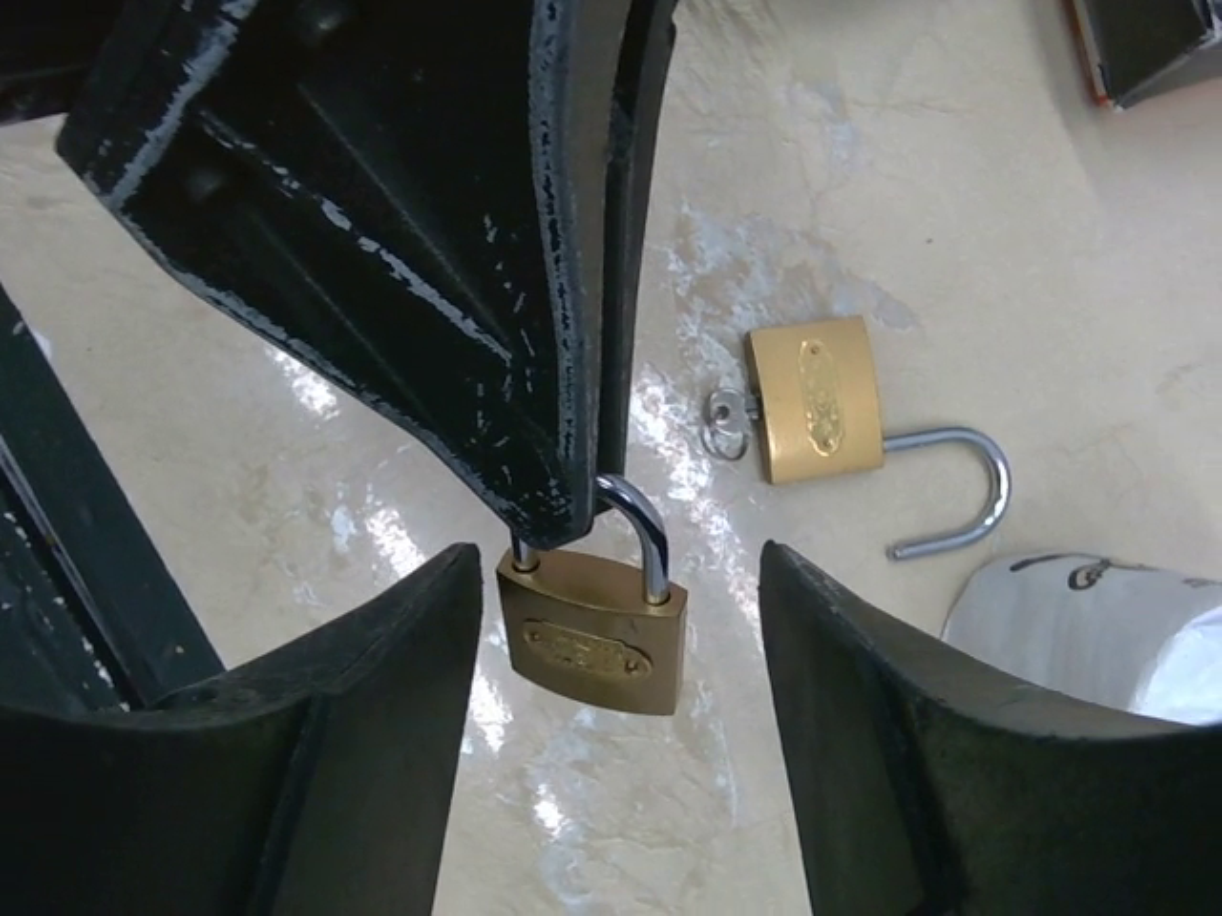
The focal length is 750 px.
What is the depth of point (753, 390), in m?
0.326
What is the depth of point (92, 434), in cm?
31.0
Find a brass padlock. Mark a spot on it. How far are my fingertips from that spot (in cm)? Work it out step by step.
Where the fingertips would meet: at (618, 560), depth: about 14.9 cm
Brass padlock: at (596, 628), depth: about 13.9 cm
Ahead = object depth - fingertip depth = 13.9 - 14.9 = -1.0 cm
Right of the fingertips: about -0.4 cm
Down from the fingertips: about 1.2 cm
Straight-line distance = sqrt(ahead^2 + right^2 + down^2) = sqrt((-1.0)^2 + (-0.4)^2 + 1.2^2) = 1.6 cm
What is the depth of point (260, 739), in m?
0.059
